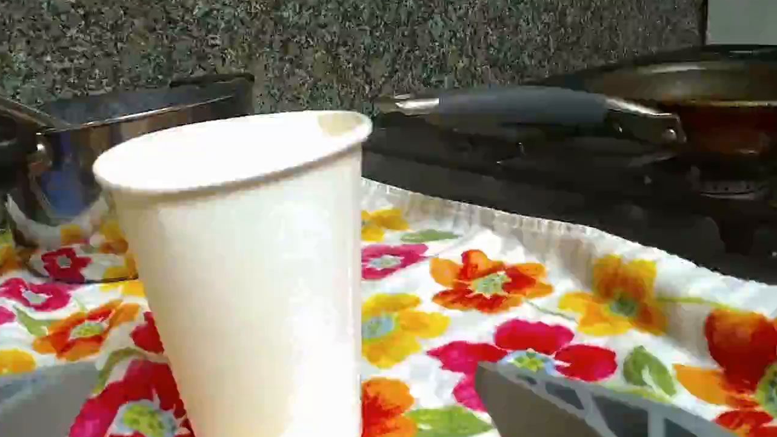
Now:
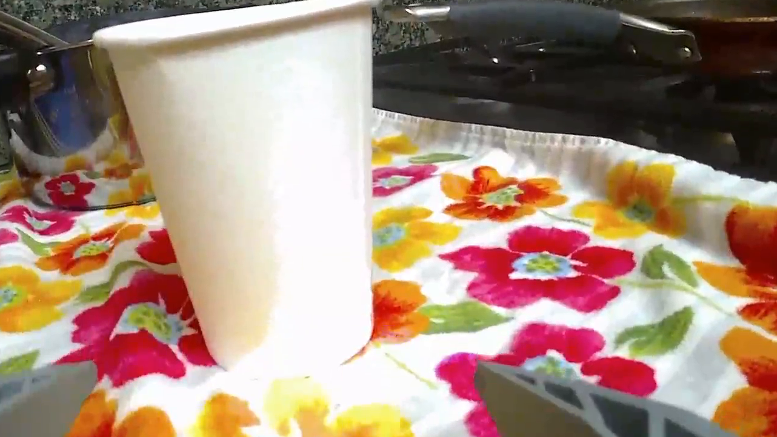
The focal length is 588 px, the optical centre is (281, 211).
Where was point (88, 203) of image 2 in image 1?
[84, 277]
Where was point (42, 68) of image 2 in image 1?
[41, 147]
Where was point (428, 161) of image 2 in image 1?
[419, 240]
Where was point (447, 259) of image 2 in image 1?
[435, 356]
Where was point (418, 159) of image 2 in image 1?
[409, 236]
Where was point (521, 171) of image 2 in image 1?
[509, 254]
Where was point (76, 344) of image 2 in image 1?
out of view
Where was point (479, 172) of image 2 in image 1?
[468, 256]
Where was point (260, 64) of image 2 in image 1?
[253, 210]
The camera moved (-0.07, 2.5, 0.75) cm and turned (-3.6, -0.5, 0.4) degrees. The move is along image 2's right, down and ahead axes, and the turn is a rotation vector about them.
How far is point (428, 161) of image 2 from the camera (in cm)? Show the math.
Same point in image 1: (419, 240)
Lens distortion: small
With the camera's turn undone = (419, 240) rotated by (3.6, 0.5, -0.4) degrees = (424, 202)
Shift in y = 202 - 161 = 41 px
Pixels from centre = 202 - 211 = -9 px
Depth = (focal length * move down - pixels from centre * move ahead) / shift = (588 * 2.5 - (-9) * 0.75) / 41 = (1470 - (-6.75)) / 41 = 1476.75 / 41 = 36.0 cm
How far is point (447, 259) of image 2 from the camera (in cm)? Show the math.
Same point in image 1: (435, 356)
Lens distortion: small
With the camera's turn undone = (435, 356) rotated by (3.6, 0.5, -0.4) degrees = (439, 317)
Shift in y = 317 - 259 = 58 px
Pixels from centre = 317 - 211 = 106 px
Depth = (focal length * move down - pixels from centre * move ahead) / shift = (588 * 2.5 - 106 * 0.75) / 58 = (1470 - 79.5) / 58 = 1390.5 / 58 = 24.0 cm
